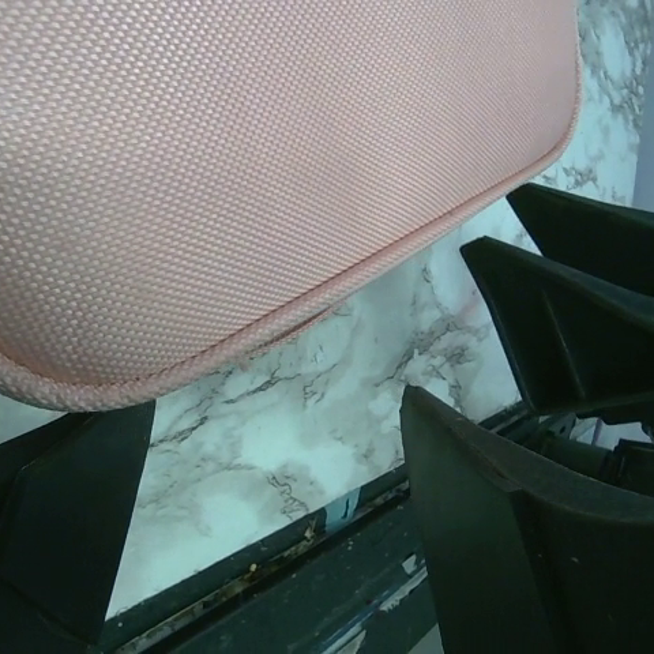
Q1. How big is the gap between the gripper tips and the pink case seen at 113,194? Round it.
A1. The gap from the gripper tips to the pink case seen at 113,194 is around 7 cm.

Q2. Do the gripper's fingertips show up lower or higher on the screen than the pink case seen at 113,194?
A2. The gripper's fingertips are lower in the photo.

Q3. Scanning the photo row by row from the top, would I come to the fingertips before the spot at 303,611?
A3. Yes.

